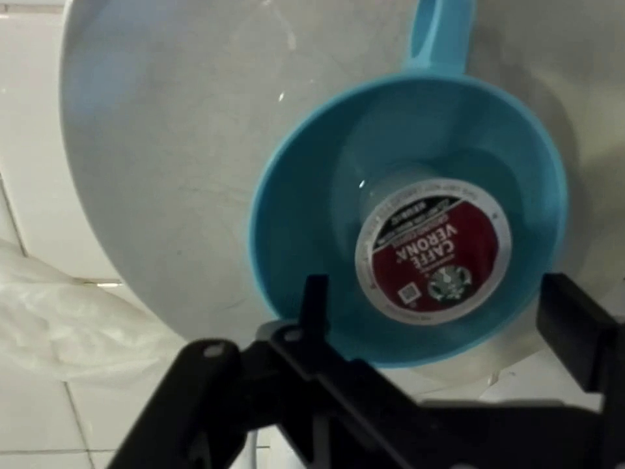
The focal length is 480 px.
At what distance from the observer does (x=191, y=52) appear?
168mm

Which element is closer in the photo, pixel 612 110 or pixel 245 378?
pixel 245 378

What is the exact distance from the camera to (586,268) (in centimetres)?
19.0

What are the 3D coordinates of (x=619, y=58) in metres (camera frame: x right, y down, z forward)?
(0.107, -0.061, 0.160)

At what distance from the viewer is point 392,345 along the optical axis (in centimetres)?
16.9

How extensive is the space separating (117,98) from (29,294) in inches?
4.19

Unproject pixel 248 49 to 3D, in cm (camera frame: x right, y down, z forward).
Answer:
(-2.2, -6.5, 17.0)

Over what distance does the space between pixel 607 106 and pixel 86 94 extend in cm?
18.1

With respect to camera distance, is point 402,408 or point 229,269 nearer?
point 402,408

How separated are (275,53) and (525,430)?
142 millimetres

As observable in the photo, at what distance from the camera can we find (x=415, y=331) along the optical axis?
0.172 meters

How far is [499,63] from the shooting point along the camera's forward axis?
6.73 inches

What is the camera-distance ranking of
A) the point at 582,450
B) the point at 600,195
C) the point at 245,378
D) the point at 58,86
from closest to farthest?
the point at 582,450
the point at 245,378
the point at 58,86
the point at 600,195

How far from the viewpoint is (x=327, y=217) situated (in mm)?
165

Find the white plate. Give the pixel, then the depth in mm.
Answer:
(155, 143), 180 mm

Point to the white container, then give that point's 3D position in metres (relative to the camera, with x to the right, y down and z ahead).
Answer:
(434,251), at (0.038, 0.005, 0.146)

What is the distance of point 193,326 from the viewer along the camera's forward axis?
205 millimetres

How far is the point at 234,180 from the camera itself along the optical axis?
0.192 meters

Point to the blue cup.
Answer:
(291, 195)
